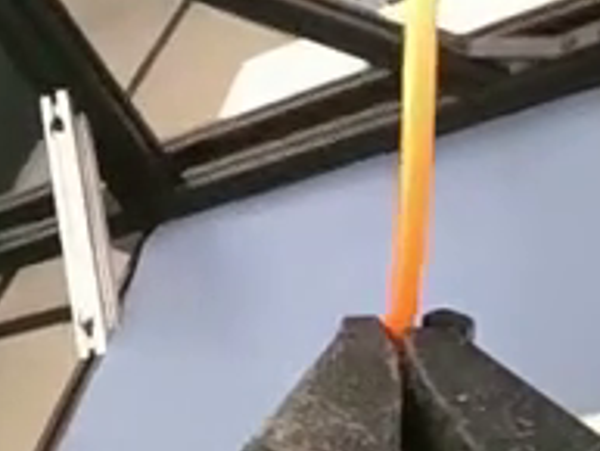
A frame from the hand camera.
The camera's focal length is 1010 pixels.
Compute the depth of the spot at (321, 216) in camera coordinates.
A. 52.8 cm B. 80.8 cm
A.
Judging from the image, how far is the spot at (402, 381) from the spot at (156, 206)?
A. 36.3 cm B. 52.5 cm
B.
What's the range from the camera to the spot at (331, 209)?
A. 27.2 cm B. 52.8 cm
B.
